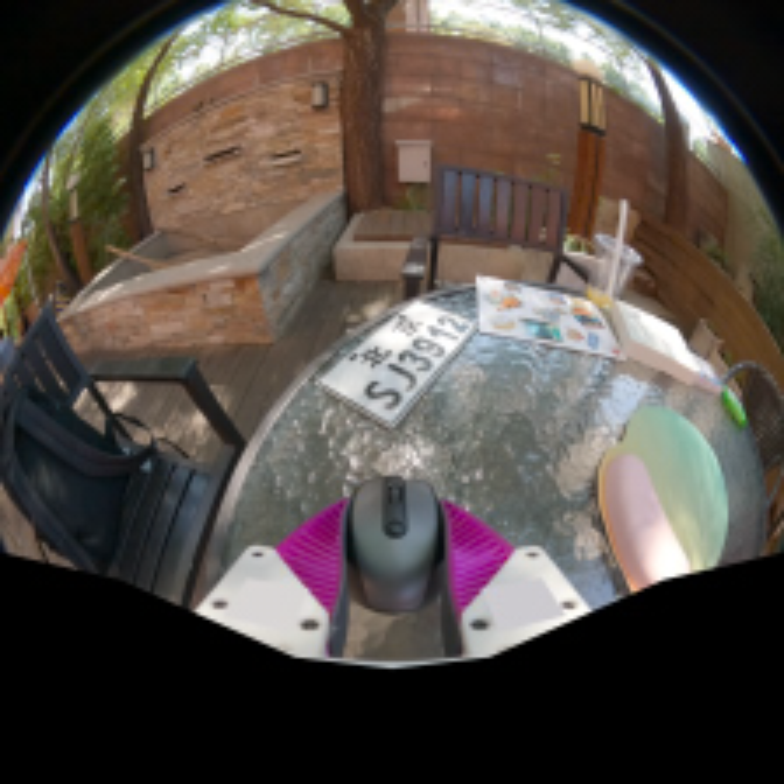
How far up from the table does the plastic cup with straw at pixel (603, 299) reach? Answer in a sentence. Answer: In this pose, the height of the plastic cup with straw at pixel (603, 299) is 17.2 centimetres.
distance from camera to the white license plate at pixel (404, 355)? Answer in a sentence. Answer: The depth of the white license plate at pixel (404, 355) is 30.6 centimetres.
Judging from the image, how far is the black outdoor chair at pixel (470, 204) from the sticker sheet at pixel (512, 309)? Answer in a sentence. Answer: The real-world distance between the black outdoor chair at pixel (470, 204) and the sticker sheet at pixel (512, 309) is approximately 72.0 centimetres.
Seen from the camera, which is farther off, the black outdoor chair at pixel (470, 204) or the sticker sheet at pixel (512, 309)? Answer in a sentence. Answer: Depth comparison of the black outdoor chair at pixel (470, 204) and the sticker sheet at pixel (512, 309): the farther is the black outdoor chair.
